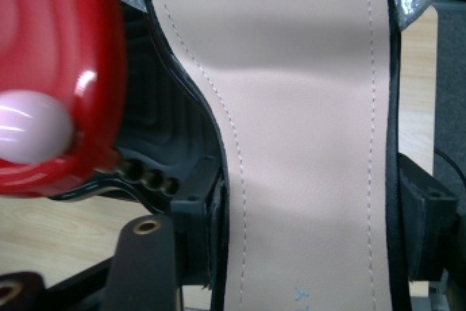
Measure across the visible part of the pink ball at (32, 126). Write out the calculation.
Real size ~ 3.0 cm
Edges: (32, 91), (32, 164)
Size in pixels = 164 - 91 = 73 px
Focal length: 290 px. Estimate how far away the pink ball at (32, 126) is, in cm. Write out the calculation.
Depth = focal length * real size / size in pixels = 290 * 3.0 / 73 = 11.9 cm
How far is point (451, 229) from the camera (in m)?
0.07
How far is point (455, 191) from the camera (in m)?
0.98
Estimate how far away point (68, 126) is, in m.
0.13
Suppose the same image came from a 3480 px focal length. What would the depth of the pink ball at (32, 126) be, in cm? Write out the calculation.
Depth = focal length * real size / size in pixels = 3480 * 3.0 / 73 = 143.0 cm
